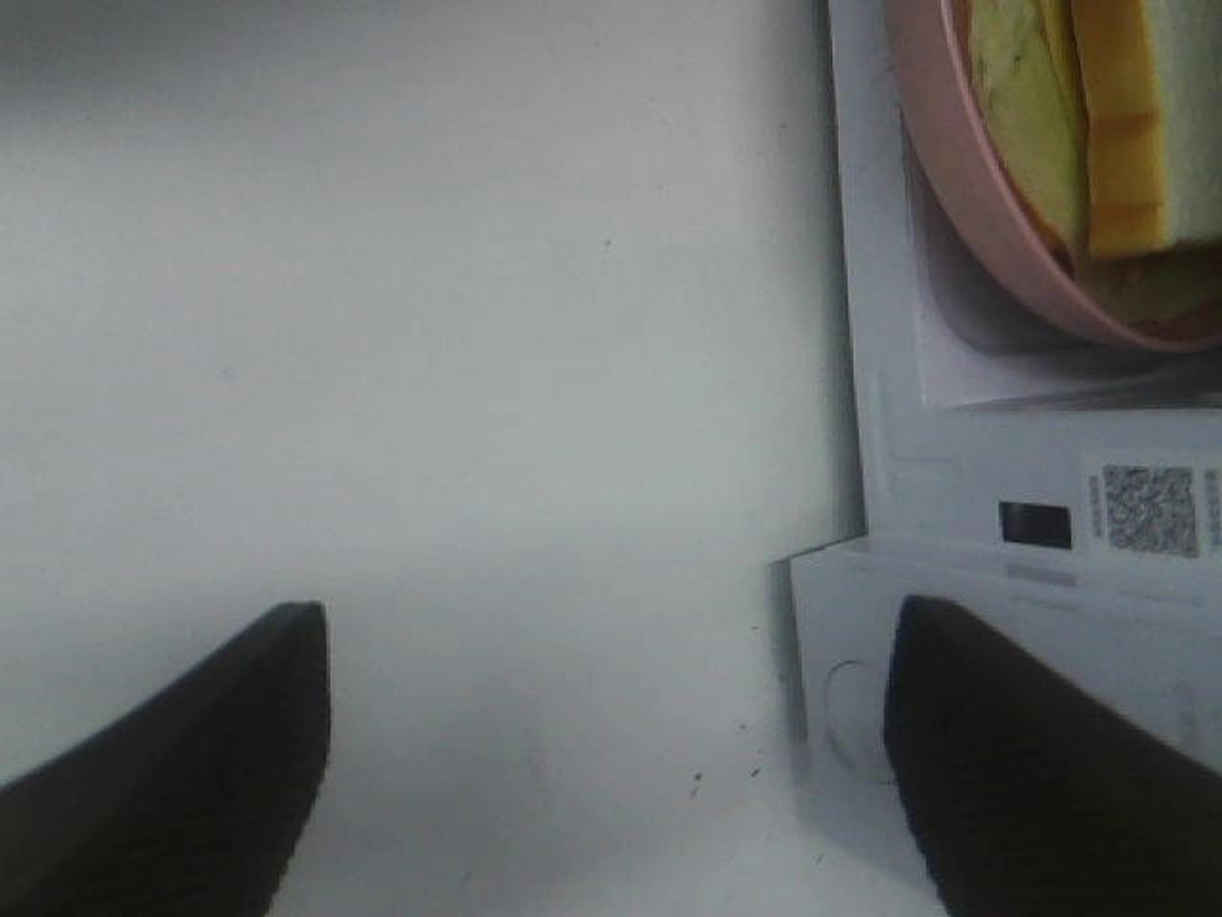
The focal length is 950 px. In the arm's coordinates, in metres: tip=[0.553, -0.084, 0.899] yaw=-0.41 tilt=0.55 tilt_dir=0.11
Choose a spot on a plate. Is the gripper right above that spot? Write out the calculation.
Plate: pixel (953, 174)
Going straight down, the gripper lands at: (324, 484)
Offset right in the picture ≈ 0.154 m
Offset up in the picture ≈ 0.084 m
Picture right, in the arm's axes = (cos(yaw), sin(yaw)) = (cos(-0.41), sin(-0.41)) = (0.917, -0.399)
Picture up, in the arm's axes = (-sin(yaw), cos(yaw)) = (0.399, 0.917)
Move = offset right × picture right + offset up × picture up = 0.154 × (0.917, -0.399) + 0.084 × (0.399, 0.917) = (0.175, 0.016) m
Goal = tip + move = (0.553, -0.084) + (0.175, 0.016) = (0.728, -0.068) m
Distance to move = √(0.175² + 0.016²) = 0.176 m
Lined up (within 0.02 m)? 0.176 ≥ 0.02, so no
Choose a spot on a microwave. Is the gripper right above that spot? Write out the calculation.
Microwave: pixel (995, 440)
Going straight down, the gripper lands at: (324, 484)
Offset right in the picture ≈ 0.149 m
Offset up in the picture ≈ 0.014 m
Picture right, in the arm's axes = (cos(yaw), sin(yaw)) = (cos(-0.41), sin(-0.41)) = (0.917, -0.399)
Picture up, in the arm's axes = (-sin(yaw), cos(yaw)) = (0.399, 0.917)
Move = offset right × picture right + offset up × picture up = 0.149 × (0.917, -0.399) + 0.014 × (0.399, 0.917) = (0.142, -0.047) m
Goal = tip + move = (0.553, -0.084) + (0.142, -0.047) = (0.695, -0.131) m
Distance to move = √(0.142² + (-0.047)²) = 0.150 m
Lined up (within 0.02 m)? 0.150 ≥ 0.02, so no
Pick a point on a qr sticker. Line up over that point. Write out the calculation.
Qr sticker: pixel (1150, 509)
Going straight down, the gripper lands at: (324, 484)
Offset right in the picture ≈ 0.146 m
Offset up in the picture ≈ 0.005 m, ignoring height (the point only appears below the landing spot because of the viewpoint)
Picture right, in the arm's axes = (cos(yaw), sin(yaw)) = (cos(-0.41), sin(-0.41)) = (0.917, -0.399)
Picture up, in the arm's axes = (-sin(yaw), cos(yaw)) = (0.399, 0.917)
Move = offset right × picture right + offset up × picture up = 0.146 × (0.917, -0.399) + 0.005 × (0.399, 0.917) = (0.136, -0.054) m
Goal = tip + move = (0.553, -0.084) + (0.136, -0.054) = (0.689, -0.138) m
Distance to move = √(0.136² + (-0.054)²) = 0.146 m
Lined up to begin with (within 0.02 m)? 0.146 ≥ 0.02, so no
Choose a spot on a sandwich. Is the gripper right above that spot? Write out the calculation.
Sandwich: pixel (1110, 117)
Going straight down, the gripper lands at: (324, 484)
Offset right in the picture ≈ 0.199 m
Offset up in the picture ≈ 0.102 m
Picture right, in the arm's axes = (cos(yaw), sin(yaw)) = (cos(-0.41), sin(-0.41)) = (0.917, -0.399)
Picture up, in the arm's axes = (-sin(yaw), cos(yaw)) = (0.399, 0.917)
Move = offset right × picture right + offset up × picture up = 0.199 × (0.917, -0.399) + 0.102 × (0.399, 0.917) = (0.223, 0.014) m
Goal = tip + move = (0.553, -0.084) + (0.223, 0.014) = (0.776, -0.070) m
Distance to move = √(0.223² + 0.014²) = 0.223 m
Lined up (within 0.02 m)? 0.223 ≥ 0.02, so no
